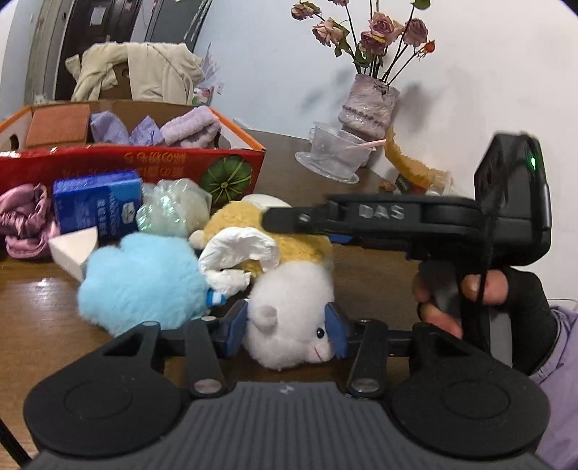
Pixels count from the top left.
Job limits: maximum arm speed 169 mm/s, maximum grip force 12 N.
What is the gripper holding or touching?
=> a round, whitish soft object
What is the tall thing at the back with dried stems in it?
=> It is a vase of dried flowers.
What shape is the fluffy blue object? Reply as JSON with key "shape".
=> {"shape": "round"}
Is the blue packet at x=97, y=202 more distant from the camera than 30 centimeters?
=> No
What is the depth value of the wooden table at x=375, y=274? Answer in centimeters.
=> 29 centimeters
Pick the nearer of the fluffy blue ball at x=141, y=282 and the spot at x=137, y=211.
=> The fluffy blue ball at x=141, y=282
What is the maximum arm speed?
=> The maximum arm speed is 169 mm/s.
